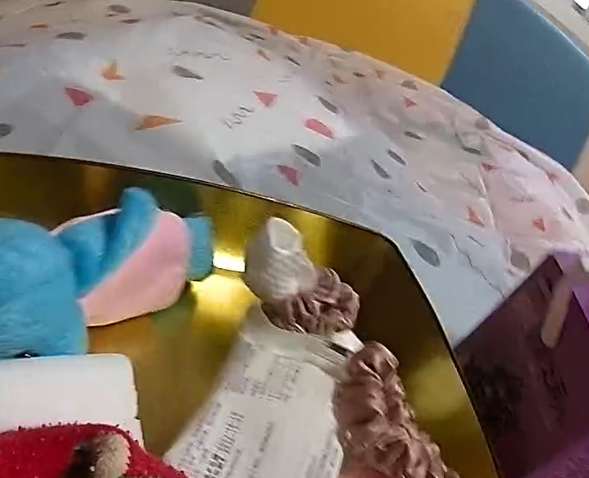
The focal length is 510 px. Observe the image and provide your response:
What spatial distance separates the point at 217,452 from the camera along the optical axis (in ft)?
0.54

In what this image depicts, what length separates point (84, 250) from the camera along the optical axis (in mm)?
168

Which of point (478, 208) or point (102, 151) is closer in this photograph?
point (102, 151)

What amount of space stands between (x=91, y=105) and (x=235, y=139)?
0.409ft

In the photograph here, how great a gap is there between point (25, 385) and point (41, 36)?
1.460ft

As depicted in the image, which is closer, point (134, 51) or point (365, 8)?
point (134, 51)

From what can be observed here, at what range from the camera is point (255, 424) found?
176 mm

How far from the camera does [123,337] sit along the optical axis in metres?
0.22

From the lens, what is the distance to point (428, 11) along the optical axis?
91.8 centimetres

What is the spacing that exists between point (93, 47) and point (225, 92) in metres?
0.14

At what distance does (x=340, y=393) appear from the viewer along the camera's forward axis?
0.634 ft

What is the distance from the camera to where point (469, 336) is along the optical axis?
0.28 m

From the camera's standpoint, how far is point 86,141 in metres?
0.34

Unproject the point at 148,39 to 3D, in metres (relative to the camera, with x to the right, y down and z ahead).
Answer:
(-0.140, -0.223, 0.504)

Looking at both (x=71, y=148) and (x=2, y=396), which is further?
(x=71, y=148)

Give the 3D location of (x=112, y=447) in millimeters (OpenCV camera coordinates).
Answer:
(-39, 46, 98)

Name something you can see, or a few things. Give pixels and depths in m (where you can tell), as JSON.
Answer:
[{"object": "worktop", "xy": [5, 87], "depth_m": 0.361}, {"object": "purple box", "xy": [587, 374]}]

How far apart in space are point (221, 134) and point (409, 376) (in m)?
0.26
